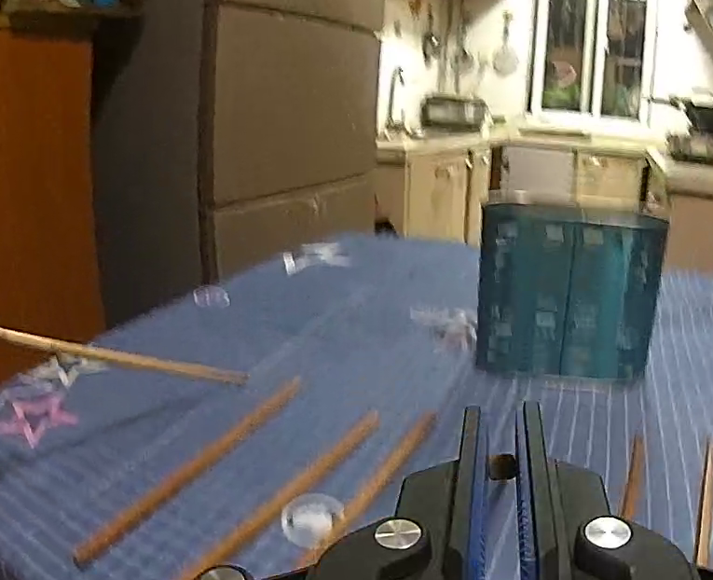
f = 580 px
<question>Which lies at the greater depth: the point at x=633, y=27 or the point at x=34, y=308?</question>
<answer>the point at x=633, y=27</answer>
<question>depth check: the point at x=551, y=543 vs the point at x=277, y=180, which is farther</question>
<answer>the point at x=277, y=180</answer>
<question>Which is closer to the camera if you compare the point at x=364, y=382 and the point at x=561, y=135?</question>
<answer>the point at x=364, y=382</answer>
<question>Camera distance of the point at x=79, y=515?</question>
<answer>about 292 millimetres</answer>
